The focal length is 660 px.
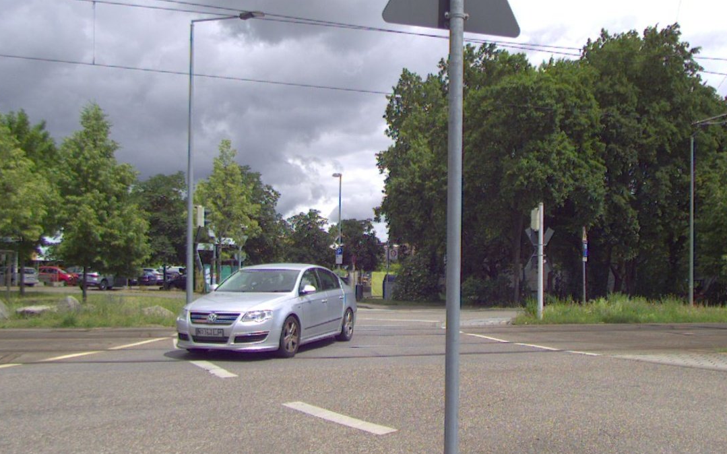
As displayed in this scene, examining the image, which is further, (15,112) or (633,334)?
(15,112)

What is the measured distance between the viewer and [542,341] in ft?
39.6

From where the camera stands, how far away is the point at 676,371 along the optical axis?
908cm

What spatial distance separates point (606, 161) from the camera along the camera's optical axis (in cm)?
3725

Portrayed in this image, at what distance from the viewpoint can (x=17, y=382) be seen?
24.6 feet

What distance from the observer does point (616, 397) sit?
7.21m

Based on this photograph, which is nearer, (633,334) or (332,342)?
(332,342)

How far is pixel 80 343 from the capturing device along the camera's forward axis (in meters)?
11.1

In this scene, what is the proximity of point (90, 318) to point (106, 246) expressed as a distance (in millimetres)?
15129

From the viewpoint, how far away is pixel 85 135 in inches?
1154

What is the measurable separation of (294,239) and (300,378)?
7020 centimetres

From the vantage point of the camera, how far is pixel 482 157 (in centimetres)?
3885

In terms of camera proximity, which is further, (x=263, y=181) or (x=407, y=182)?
(x=263, y=181)

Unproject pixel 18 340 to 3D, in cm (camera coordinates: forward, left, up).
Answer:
(1131, 592, -187)

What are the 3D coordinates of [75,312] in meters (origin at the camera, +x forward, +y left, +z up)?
(15.16, 6.63, -1.89)

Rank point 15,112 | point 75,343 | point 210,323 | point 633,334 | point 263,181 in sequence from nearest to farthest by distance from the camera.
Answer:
point 210,323 → point 75,343 → point 633,334 → point 15,112 → point 263,181

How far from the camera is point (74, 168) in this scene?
95.5 feet

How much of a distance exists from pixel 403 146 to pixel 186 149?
993 inches

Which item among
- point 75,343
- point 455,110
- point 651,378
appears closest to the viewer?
point 455,110

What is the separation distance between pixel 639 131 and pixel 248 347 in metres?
33.0

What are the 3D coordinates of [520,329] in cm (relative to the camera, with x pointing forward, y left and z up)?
(1458, -347, -219)

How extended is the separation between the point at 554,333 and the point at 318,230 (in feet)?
208

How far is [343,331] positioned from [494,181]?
24340 millimetres
